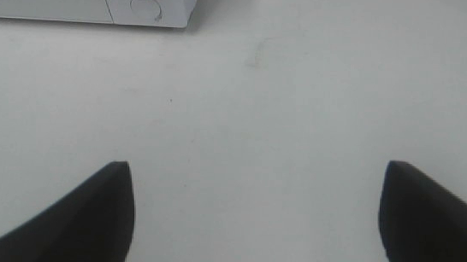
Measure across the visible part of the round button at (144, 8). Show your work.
Physical span ≈ 3.5 cm
Opposite edges: (131, 8), (160, 8)
Apparent span = 160 - 131 = 29 px
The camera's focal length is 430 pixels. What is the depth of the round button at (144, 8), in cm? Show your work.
Distance from the camera = focal length * physical span / apparent span = 430 * 3.5 / 29 = 51.9 cm
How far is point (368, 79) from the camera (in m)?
0.491
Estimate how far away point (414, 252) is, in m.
0.100
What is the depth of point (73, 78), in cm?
49.4
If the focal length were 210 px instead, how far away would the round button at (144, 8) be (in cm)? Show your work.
Distance from the camera = focal length * physical span / apparent span = 210 * 3.5 / 29 = 25.3 cm
